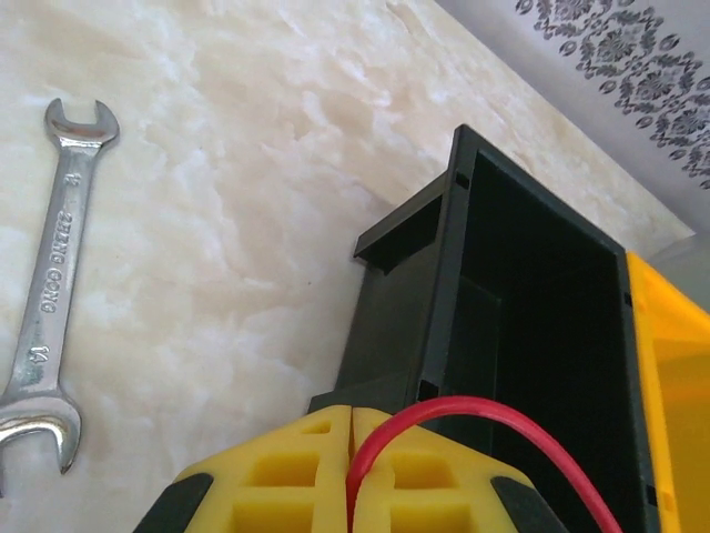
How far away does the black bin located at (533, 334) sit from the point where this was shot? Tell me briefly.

The black bin located at (533, 334) sits about 25.7 centimeters away.

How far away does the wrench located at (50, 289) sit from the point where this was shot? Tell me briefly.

The wrench located at (50, 289) sits about 15.4 centimeters away.

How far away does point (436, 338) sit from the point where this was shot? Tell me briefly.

Point (436, 338) sits about 13.9 centimeters away.

